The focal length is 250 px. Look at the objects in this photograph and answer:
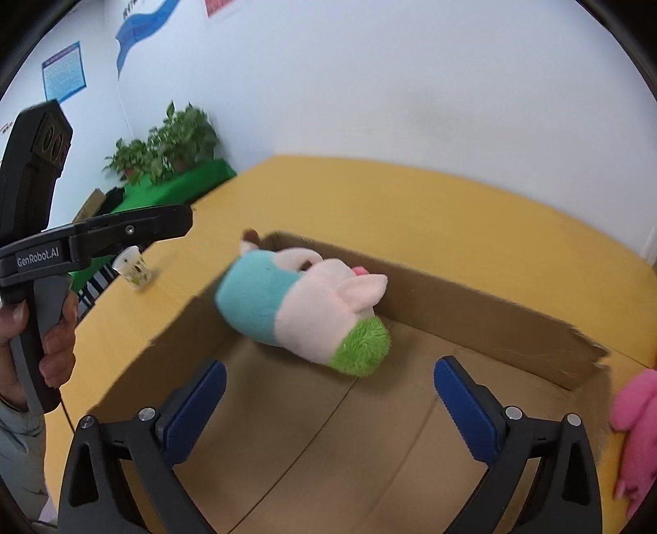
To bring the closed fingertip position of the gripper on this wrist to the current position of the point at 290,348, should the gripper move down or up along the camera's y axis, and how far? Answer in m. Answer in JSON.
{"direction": "down", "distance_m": 0.028}

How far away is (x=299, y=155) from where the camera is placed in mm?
803

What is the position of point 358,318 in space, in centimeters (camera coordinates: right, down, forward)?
(2.6, 3.0, 22.5)

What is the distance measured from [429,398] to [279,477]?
16.7 cm

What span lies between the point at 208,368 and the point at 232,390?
19.5 cm

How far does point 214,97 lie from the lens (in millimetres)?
774

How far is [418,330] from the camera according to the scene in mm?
278

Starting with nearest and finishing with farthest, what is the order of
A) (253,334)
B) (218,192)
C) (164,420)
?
(164,420) < (253,334) < (218,192)

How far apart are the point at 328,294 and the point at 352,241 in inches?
8.19

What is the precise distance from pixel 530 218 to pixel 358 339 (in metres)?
0.492

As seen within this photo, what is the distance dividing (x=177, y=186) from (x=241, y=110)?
0.431 m

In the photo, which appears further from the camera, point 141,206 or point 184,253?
point 141,206

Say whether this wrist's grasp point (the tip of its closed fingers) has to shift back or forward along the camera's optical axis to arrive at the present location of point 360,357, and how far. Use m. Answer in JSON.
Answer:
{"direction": "forward", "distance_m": 0.093}

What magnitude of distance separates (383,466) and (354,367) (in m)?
0.102

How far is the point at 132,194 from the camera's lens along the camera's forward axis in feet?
3.467

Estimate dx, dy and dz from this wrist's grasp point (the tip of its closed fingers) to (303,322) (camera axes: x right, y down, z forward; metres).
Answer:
(-0.025, -0.002, 0.102)

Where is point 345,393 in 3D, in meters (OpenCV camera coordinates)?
(0.016, 0.111, 0.241)

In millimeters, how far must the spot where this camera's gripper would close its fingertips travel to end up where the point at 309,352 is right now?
111

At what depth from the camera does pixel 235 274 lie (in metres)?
0.260

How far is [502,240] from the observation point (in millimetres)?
370

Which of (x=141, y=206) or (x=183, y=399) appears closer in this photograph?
(x=183, y=399)

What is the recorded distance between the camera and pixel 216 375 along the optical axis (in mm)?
94

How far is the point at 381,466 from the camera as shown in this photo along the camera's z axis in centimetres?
18.5

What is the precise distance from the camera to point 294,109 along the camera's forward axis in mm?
679

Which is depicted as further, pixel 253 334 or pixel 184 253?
pixel 184 253

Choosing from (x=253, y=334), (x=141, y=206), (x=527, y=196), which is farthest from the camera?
(x=141, y=206)

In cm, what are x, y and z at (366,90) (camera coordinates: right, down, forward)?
(10.0, -52.4, 52.8)
